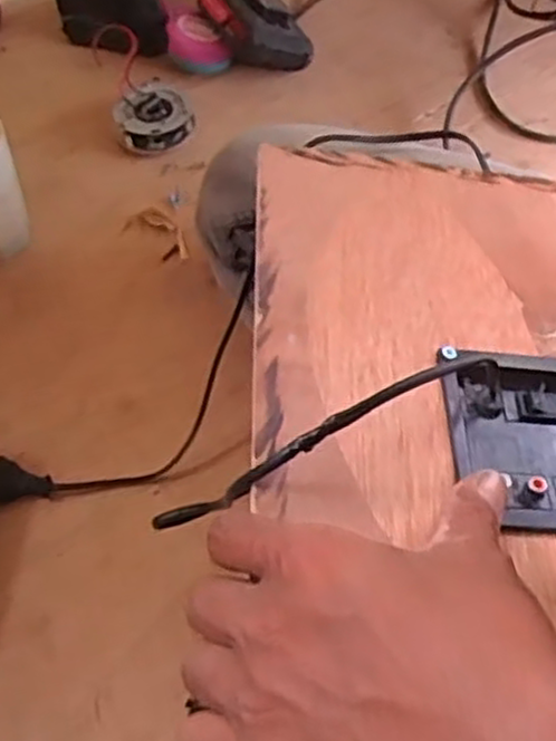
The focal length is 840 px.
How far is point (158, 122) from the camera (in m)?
0.73
